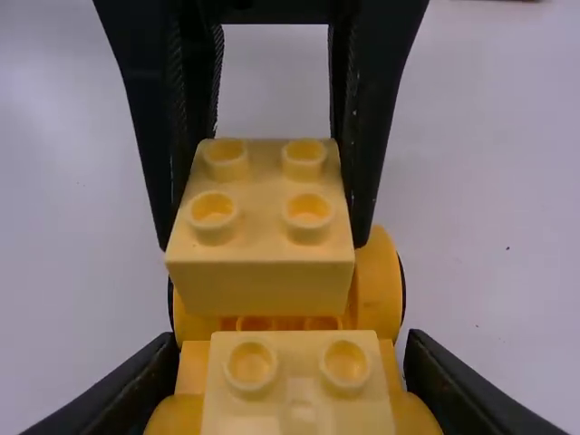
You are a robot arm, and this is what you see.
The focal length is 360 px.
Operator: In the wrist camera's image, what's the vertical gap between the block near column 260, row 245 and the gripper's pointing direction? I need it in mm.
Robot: up: 39
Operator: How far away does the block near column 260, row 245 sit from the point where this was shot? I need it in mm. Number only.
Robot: 68
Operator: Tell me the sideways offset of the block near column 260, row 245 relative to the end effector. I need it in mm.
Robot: left: 6
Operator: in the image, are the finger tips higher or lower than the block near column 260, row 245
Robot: lower
